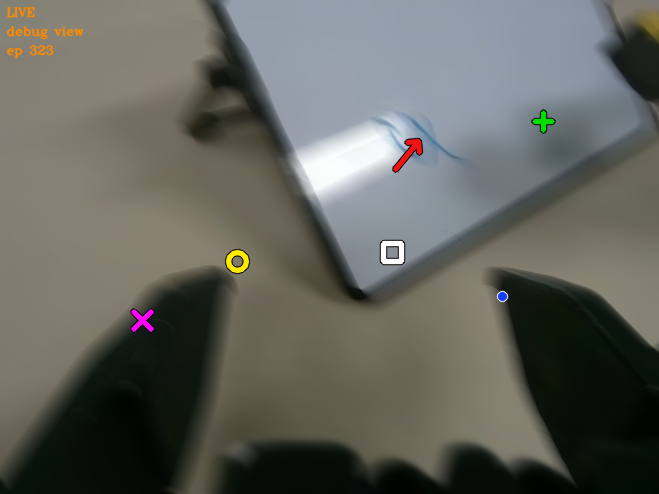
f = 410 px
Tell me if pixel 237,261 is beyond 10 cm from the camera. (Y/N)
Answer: Y.
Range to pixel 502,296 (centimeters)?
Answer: 10.2 cm.
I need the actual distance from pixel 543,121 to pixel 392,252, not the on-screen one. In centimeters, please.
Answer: 14.4 cm.
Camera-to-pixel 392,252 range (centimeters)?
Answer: 19.9 cm.
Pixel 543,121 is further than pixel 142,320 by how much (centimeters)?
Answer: 18.6 cm.
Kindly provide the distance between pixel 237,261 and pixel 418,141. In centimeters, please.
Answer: 11.3 cm.
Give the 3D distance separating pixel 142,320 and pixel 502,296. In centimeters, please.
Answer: 8.2 cm.
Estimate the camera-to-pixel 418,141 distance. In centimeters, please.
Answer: 21.6 cm.
